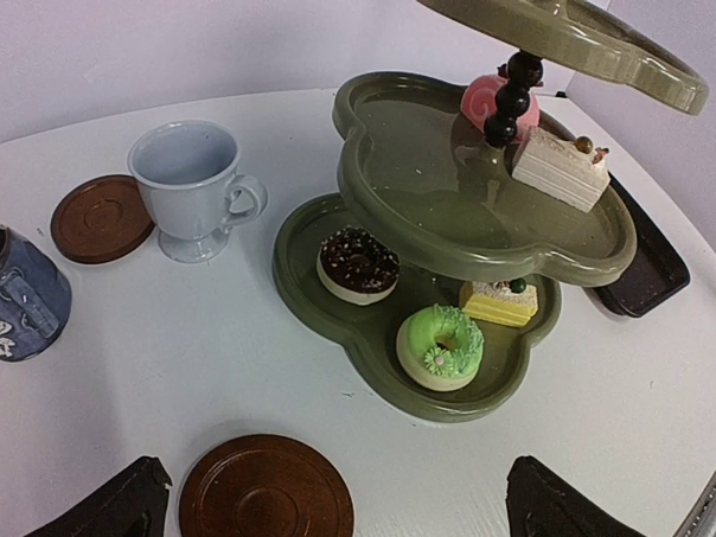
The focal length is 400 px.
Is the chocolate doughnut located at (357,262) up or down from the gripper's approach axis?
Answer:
down
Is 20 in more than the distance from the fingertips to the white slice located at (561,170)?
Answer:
yep
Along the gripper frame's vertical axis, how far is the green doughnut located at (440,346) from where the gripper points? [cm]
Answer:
9 cm down
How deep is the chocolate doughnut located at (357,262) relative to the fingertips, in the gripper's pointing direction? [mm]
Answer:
approximately 238 mm
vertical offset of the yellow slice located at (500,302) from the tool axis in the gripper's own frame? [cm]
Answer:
7 cm down
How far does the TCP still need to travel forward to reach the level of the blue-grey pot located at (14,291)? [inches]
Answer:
approximately 4 in
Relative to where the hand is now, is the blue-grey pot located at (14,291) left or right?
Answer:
left
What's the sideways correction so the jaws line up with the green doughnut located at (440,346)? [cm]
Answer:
8 cm right
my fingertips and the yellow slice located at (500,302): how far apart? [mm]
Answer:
approximately 270 mm
